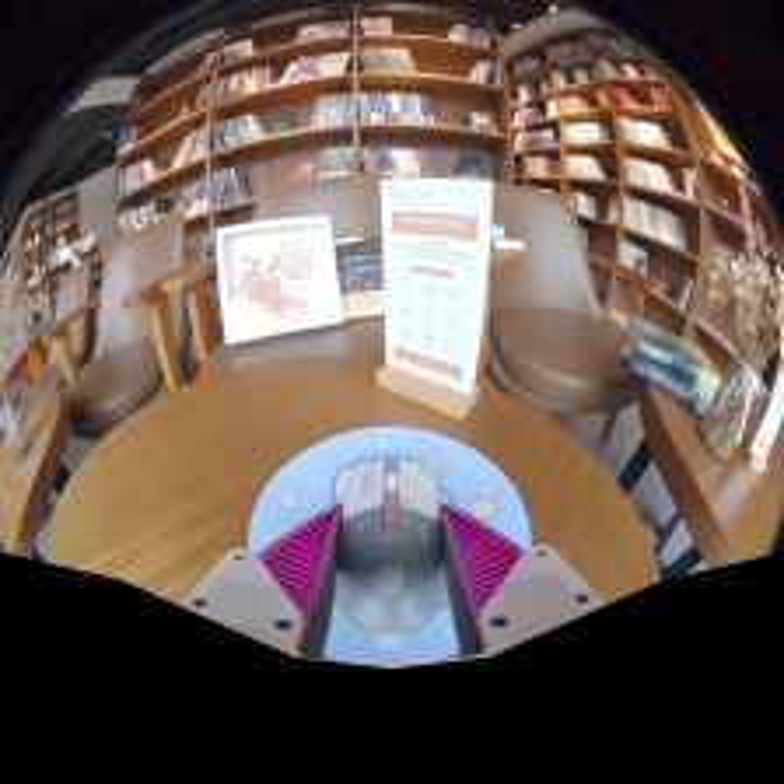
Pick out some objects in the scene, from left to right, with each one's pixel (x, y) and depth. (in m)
1. stack of books: [229, 187]; 1.269 m
2. white picture frame: [274, 278]; 0.647 m
3. stack of books: [386, 159]; 1.290 m
4. white menu sign: [435, 236]; 0.230 m
5. blue round mouse pad: [467, 481]; 0.228 m

